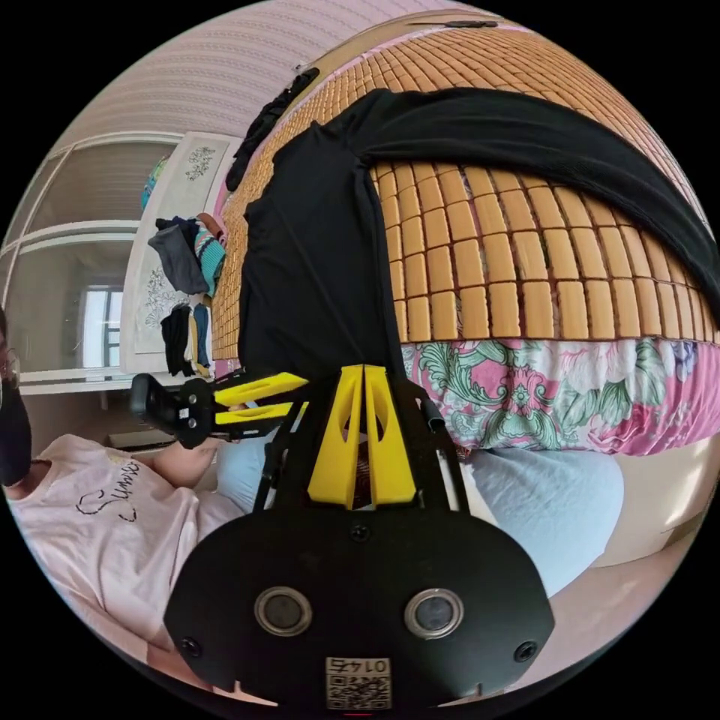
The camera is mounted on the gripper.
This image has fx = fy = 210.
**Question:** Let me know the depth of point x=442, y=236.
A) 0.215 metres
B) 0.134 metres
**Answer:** B

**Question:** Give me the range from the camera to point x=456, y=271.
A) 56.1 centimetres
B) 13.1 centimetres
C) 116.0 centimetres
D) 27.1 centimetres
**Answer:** B

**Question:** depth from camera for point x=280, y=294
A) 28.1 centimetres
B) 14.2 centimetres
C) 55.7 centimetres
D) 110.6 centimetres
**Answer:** A

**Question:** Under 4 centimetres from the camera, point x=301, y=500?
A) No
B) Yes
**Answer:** A

